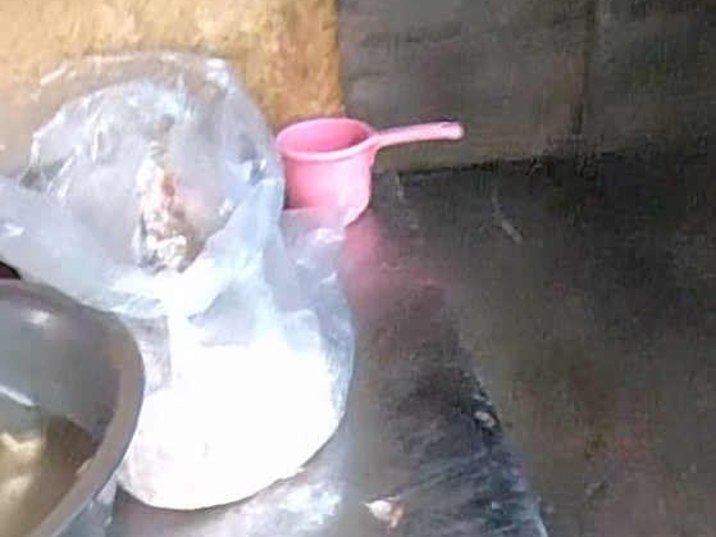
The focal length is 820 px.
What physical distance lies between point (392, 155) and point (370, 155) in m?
0.04

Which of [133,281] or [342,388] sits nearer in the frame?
[133,281]

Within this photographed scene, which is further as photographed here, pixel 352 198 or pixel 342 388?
pixel 352 198

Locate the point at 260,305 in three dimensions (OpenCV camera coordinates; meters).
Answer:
(-0.089, 0.034, 0.748)

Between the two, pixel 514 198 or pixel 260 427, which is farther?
pixel 514 198

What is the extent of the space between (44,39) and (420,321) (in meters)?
0.67

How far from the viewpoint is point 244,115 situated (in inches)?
36.88

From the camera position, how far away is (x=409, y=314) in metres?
0.95

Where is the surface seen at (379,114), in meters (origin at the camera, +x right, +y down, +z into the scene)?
(0.070, -0.489, 2.592)

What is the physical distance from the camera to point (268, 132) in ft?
3.15

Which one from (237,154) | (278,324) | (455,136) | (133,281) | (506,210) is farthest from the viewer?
(506,210)

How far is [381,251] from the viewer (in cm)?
105.0

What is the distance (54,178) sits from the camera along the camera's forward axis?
2.694 feet

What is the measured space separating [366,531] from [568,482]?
0.548ft

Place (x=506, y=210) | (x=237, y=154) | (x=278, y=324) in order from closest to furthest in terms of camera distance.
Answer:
(x=278, y=324) < (x=237, y=154) < (x=506, y=210)

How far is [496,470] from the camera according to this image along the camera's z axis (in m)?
0.72

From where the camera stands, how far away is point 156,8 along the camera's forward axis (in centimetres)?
113.8

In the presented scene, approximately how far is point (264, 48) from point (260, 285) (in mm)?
548

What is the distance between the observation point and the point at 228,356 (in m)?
0.71

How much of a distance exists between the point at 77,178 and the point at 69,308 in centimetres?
16.5

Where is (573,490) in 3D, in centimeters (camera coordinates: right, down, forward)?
(15.9, 16.4, 60.3)

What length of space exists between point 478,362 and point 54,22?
754 millimetres

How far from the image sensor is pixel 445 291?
99.3cm
